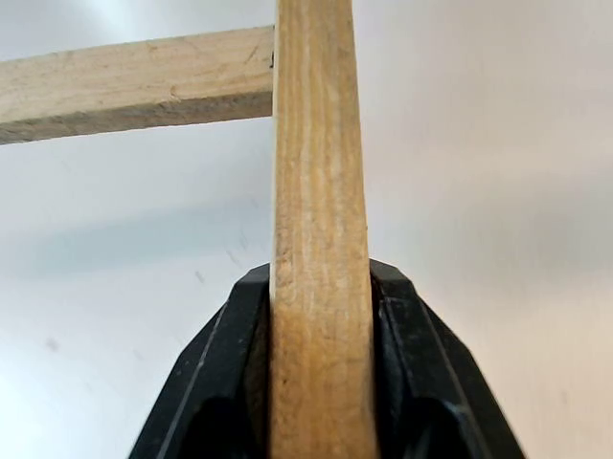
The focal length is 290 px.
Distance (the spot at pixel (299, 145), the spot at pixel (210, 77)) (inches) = 1.6
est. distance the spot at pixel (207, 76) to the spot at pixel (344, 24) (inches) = 1.8
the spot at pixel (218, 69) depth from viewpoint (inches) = 3.6
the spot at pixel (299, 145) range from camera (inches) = 3.1
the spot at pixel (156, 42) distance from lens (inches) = 3.7
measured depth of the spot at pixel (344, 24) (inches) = 3.4
